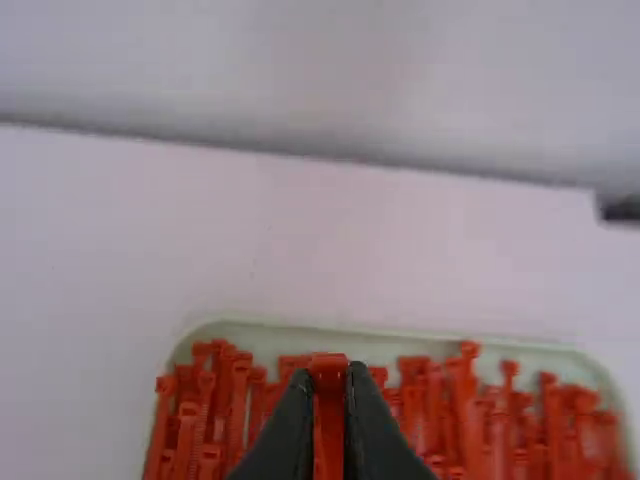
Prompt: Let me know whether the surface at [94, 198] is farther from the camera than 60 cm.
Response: no

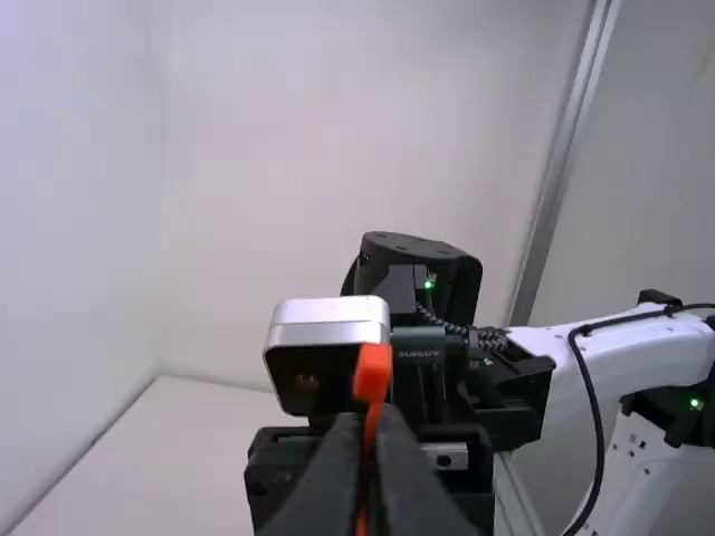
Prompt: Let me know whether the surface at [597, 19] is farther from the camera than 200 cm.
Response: no

